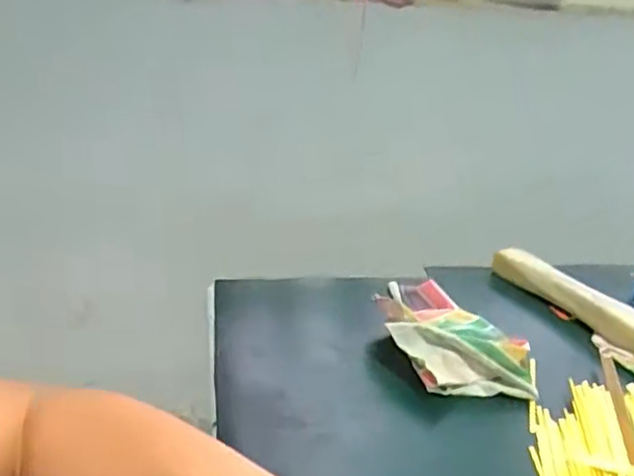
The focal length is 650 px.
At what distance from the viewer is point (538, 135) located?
4.769 feet

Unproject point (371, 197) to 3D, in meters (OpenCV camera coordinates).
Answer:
(0.125, -0.093, 1.494)

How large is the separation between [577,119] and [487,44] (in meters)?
0.418

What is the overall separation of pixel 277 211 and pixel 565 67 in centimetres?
67.7

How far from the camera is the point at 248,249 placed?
1.592 metres

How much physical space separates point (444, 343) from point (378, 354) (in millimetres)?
66

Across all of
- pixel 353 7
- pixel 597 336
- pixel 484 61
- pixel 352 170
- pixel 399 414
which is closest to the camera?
pixel 399 414

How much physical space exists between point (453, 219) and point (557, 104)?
15.43 inches

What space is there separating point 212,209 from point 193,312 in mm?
242

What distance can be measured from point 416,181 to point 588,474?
1.076 m

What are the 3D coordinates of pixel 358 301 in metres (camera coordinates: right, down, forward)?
(0.045, 0.068, 0.701)

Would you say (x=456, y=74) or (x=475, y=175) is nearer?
(x=456, y=74)

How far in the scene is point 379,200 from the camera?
149.6cm

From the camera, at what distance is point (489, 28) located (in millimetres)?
1108

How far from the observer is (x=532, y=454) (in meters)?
0.536

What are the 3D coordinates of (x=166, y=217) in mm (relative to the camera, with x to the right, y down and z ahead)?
(-351, -47, 1529)

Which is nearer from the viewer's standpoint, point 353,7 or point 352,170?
point 353,7

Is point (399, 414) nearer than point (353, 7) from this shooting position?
Yes

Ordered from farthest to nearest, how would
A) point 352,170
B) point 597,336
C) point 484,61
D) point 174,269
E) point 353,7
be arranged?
point 174,269
point 352,170
point 484,61
point 353,7
point 597,336

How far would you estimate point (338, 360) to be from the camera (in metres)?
0.619

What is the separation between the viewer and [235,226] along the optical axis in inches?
60.62

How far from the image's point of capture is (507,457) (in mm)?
537

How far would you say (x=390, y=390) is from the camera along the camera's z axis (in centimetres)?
59.2
